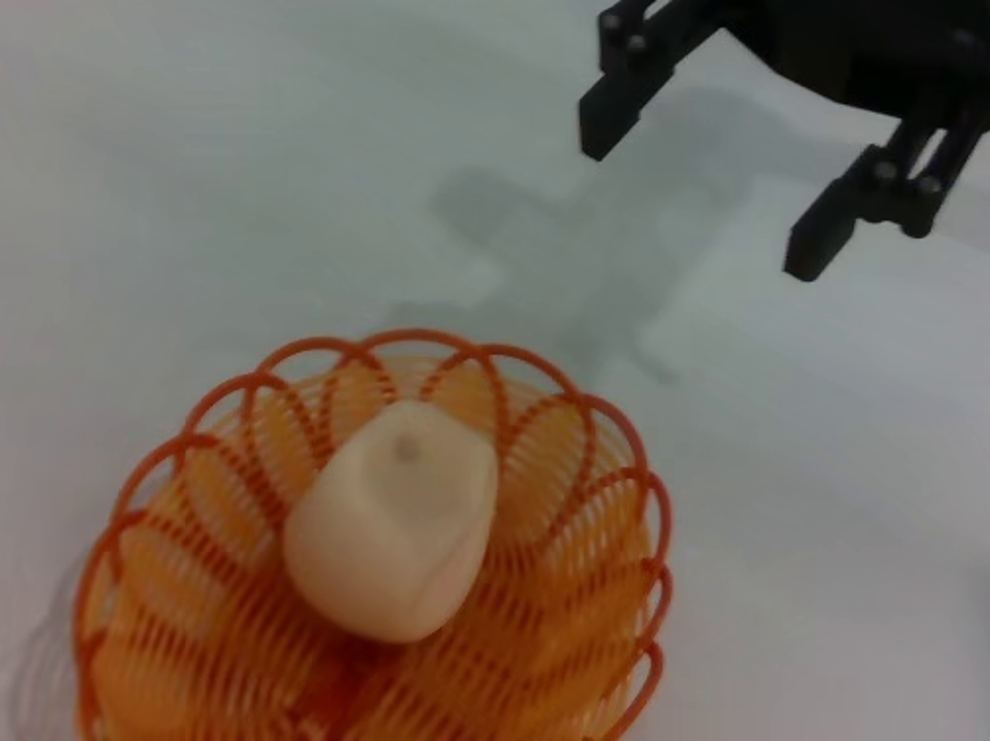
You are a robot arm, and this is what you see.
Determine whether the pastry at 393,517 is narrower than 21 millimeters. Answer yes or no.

no

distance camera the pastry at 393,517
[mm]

308

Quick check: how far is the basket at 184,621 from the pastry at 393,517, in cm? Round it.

6

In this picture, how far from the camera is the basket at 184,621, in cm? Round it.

30

